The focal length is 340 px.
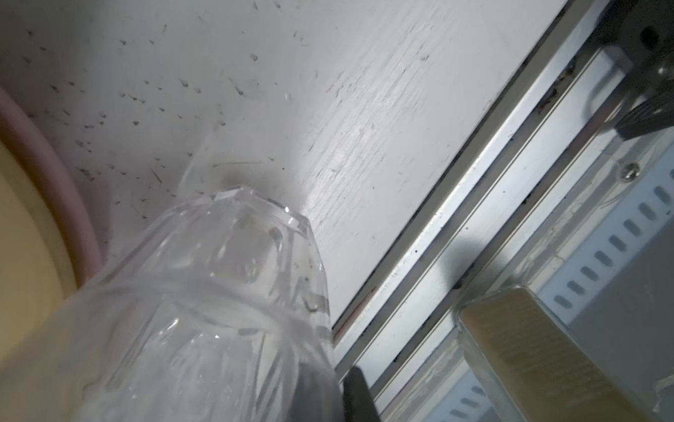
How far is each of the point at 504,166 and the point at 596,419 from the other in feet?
0.331

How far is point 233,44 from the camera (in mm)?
125

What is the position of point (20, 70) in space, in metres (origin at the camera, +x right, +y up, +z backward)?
(-0.113, 0.047, -0.116)

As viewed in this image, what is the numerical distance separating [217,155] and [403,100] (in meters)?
0.083

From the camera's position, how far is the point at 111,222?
0.475ft

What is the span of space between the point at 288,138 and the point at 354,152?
3.0 cm

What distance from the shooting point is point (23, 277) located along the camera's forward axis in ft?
0.415

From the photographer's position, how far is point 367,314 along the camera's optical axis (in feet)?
0.634

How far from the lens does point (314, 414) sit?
0.258 feet

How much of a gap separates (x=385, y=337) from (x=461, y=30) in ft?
0.509

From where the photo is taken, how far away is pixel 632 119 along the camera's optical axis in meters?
0.158

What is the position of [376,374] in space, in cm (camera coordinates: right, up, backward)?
(2.4, -9.3, -21.5)

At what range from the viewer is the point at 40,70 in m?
0.117

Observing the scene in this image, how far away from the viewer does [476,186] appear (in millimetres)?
176

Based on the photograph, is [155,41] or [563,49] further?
[563,49]

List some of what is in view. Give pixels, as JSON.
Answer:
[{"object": "clear tumbler", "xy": [214, 310]}]

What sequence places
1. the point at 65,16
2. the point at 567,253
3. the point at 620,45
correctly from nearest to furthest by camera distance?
the point at 65,16 < the point at 620,45 < the point at 567,253

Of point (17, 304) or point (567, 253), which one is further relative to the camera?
point (567, 253)
